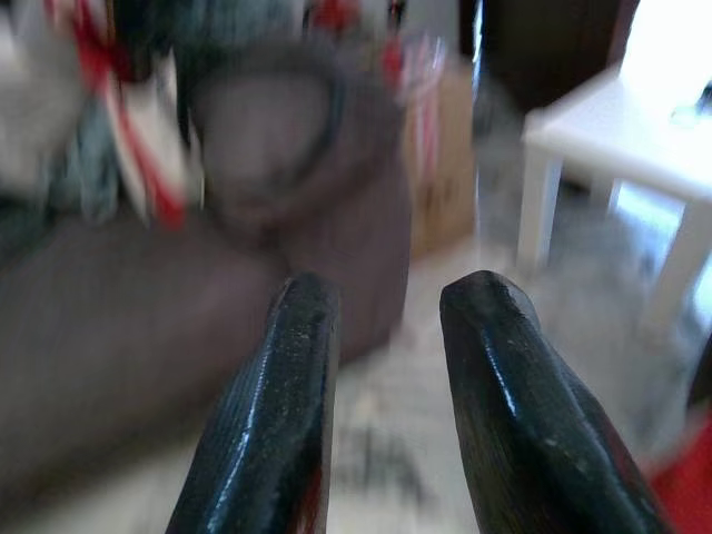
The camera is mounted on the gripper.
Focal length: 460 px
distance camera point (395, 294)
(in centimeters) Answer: 83.3
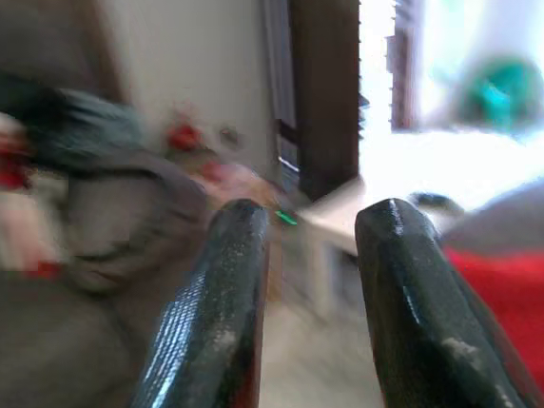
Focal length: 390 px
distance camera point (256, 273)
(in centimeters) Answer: 6.9
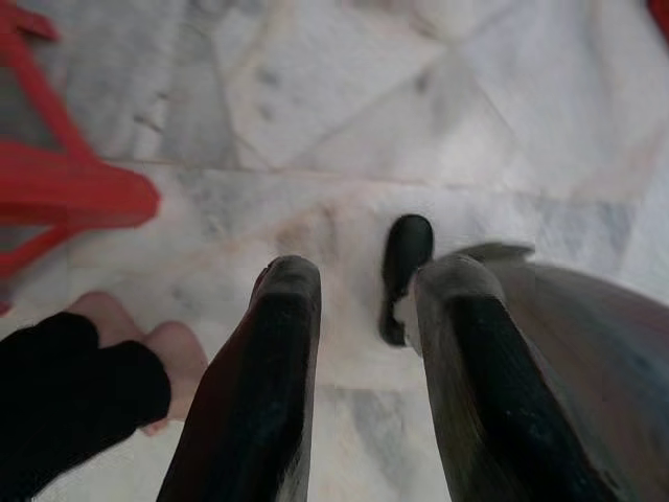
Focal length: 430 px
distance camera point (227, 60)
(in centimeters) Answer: 61.4
